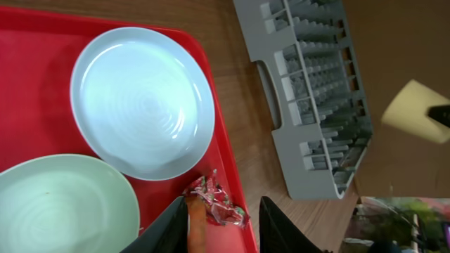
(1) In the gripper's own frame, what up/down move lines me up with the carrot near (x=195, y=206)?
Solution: Down 13.3cm
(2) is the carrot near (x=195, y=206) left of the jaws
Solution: Yes
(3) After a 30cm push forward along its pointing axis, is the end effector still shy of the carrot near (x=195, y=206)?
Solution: No
